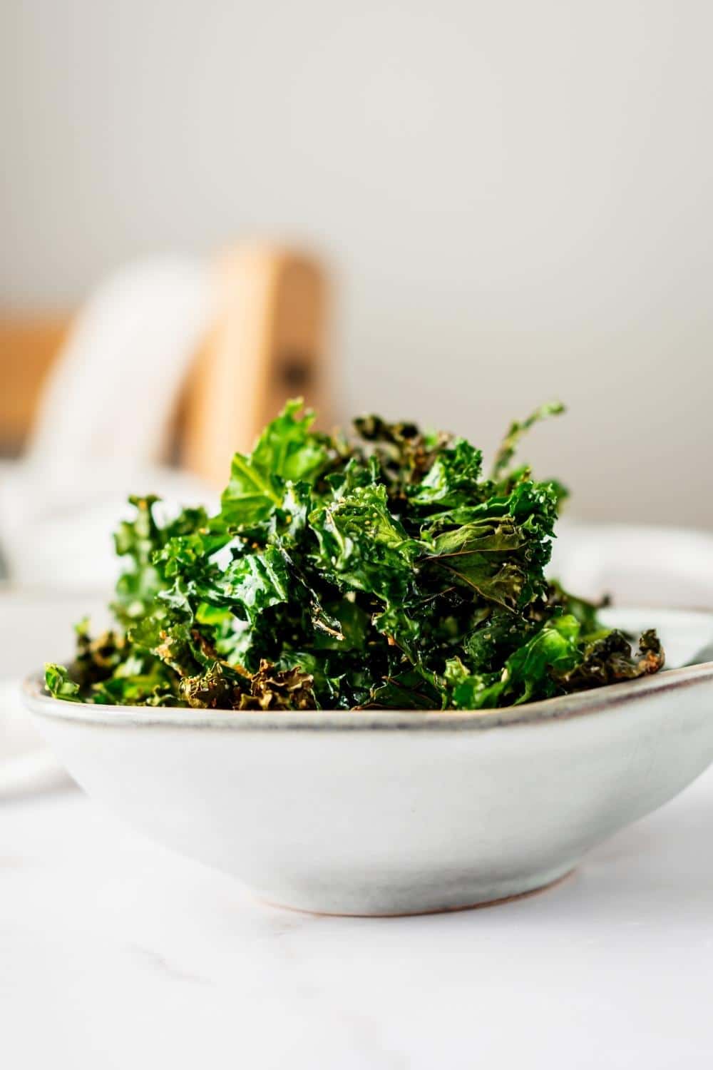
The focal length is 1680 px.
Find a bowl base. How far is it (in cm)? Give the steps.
Pixel: (426, 911)
Opposite edges: (261, 902), (573, 872)
Span in the image = √((573 - 261)² + (902 - 872)²) = 313 px
Real span ≈ 7.8 cm
Depth = focal length · real span / span in the image = 1680 · 7.8 / 313 = 41.9 cm
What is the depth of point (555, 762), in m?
0.37
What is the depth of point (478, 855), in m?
0.39
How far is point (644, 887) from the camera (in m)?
0.42
